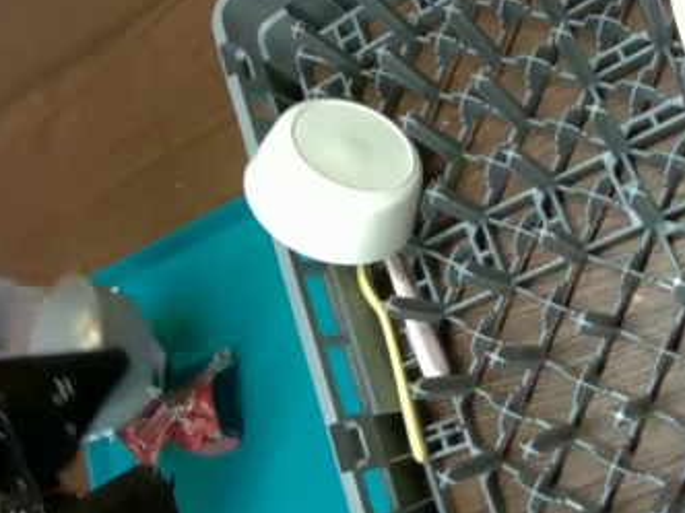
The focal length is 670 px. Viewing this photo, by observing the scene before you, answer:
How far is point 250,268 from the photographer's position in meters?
0.584

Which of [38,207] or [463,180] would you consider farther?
[38,207]

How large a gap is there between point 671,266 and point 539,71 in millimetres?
161

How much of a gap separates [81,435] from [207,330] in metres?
0.197

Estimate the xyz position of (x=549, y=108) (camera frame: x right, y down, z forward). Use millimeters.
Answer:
(144, -103, 451)

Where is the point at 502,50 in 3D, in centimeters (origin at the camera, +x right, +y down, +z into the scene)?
(11.5, -14.8, 47.1)

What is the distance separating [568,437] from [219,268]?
1.092ft

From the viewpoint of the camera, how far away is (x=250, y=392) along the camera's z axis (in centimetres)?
56.3

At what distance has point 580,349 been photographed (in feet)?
1.357

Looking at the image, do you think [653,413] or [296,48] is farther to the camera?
[296,48]

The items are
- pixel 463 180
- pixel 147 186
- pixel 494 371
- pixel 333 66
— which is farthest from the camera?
pixel 147 186

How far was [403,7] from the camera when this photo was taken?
532mm

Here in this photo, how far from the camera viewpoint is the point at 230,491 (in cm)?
55.9

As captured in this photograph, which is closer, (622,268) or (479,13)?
(622,268)

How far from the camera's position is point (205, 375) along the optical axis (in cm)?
54.4

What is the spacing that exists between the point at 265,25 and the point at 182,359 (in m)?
0.293

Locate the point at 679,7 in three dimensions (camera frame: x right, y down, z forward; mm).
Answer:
(187, -139, 350)

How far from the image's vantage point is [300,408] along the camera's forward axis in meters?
0.533

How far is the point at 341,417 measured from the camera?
1.314 feet

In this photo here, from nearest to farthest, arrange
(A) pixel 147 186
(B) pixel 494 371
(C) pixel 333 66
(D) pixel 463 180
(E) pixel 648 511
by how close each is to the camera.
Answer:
(E) pixel 648 511 → (B) pixel 494 371 → (D) pixel 463 180 → (C) pixel 333 66 → (A) pixel 147 186

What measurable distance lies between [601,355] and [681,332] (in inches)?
1.98

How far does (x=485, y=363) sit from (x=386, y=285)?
0.292ft

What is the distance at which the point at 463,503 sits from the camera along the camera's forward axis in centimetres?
43.7
